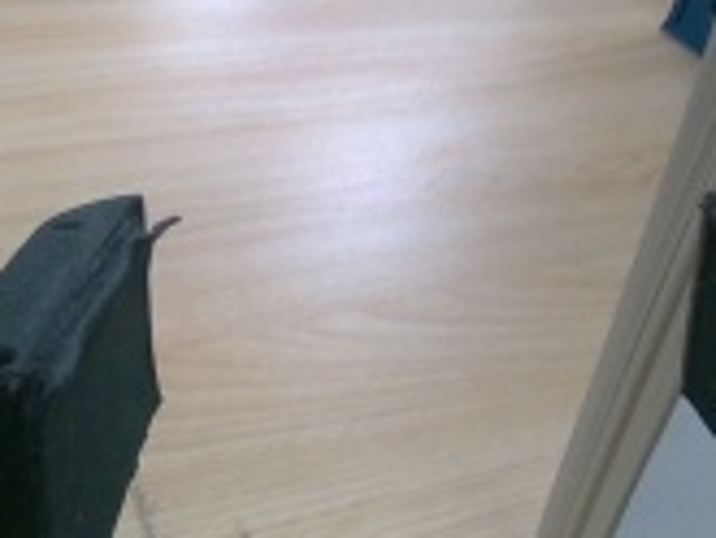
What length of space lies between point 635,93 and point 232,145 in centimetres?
20.0

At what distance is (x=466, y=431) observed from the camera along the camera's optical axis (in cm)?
25.6

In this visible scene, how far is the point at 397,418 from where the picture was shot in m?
0.254

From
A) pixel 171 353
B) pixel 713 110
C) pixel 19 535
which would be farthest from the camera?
pixel 171 353

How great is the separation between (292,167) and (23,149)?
92mm

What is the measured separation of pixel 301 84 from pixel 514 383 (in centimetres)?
16.5

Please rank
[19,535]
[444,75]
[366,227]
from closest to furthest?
1. [19,535]
2. [366,227]
3. [444,75]

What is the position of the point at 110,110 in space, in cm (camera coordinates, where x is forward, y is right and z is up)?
(33.7, -9.0, 5.8)

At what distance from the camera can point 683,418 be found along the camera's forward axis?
0.167 meters

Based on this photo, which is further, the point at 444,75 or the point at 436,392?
the point at 444,75

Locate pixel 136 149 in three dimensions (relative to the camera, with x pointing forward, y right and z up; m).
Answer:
(0.321, -0.077, 0.041)

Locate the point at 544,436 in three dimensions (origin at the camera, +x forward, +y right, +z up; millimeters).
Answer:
(261, 50, -45)

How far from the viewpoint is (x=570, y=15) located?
0.486m

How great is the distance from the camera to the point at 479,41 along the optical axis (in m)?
0.441

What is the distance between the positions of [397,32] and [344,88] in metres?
0.066

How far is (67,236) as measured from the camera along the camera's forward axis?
88 millimetres

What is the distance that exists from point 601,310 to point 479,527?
0.100 metres

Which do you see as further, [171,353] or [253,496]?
[171,353]

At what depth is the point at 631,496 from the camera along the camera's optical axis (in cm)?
17.9

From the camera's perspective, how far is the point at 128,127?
1.085ft

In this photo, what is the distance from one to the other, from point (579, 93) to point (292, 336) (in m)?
0.215

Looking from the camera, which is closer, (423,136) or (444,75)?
(423,136)

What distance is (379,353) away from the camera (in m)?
0.271
